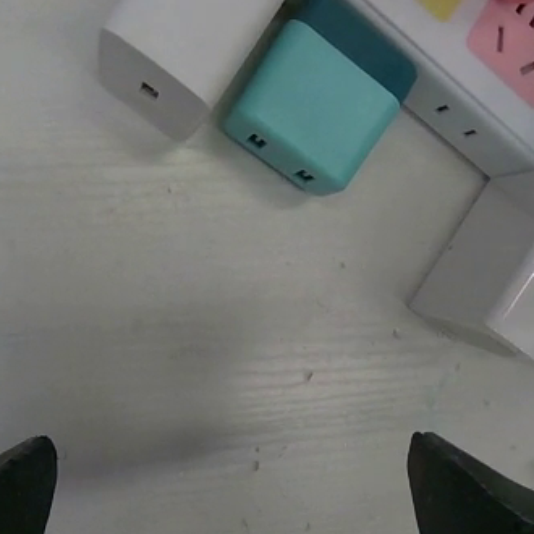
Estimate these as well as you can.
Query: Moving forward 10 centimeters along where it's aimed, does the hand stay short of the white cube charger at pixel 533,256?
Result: nope
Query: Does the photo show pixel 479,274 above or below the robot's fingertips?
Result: above
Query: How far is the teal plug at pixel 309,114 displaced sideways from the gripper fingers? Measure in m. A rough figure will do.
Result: right 0.02 meters
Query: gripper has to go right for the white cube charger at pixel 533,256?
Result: yep
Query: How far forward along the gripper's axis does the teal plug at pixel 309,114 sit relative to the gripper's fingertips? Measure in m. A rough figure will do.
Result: 0.09 meters
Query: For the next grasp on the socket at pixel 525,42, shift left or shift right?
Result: right
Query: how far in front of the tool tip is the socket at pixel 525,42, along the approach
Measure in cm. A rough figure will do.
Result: 12 centimeters
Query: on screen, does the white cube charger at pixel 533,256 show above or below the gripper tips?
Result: above
